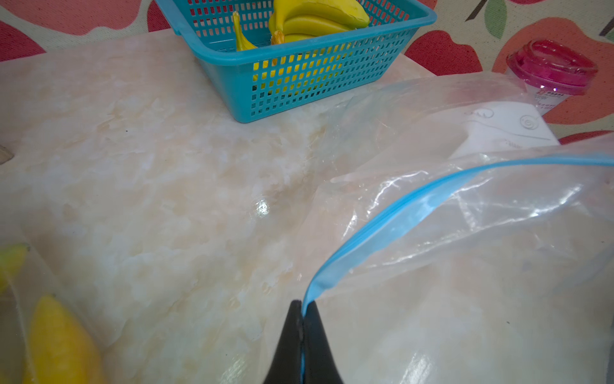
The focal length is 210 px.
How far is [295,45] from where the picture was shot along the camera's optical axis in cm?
21.4

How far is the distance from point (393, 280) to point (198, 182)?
0.745ft

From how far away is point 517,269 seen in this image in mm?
238

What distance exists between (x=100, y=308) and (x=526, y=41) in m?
0.67

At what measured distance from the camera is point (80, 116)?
0.871ft

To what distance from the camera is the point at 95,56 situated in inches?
12.86

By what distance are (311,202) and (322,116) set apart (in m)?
0.14

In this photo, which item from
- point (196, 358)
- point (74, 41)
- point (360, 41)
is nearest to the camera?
point (196, 358)

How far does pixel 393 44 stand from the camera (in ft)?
1.05

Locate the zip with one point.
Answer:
[398, 219]

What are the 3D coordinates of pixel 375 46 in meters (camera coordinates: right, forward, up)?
(0.101, 0.299, 0.184)

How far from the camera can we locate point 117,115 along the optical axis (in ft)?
0.90

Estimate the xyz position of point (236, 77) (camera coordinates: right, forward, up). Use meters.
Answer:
(-0.068, 0.220, 0.106)

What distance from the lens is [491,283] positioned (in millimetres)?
226

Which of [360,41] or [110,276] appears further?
[360,41]

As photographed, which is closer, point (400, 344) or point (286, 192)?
point (400, 344)

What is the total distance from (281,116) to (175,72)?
0.18 metres

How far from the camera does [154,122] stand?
10.86 inches
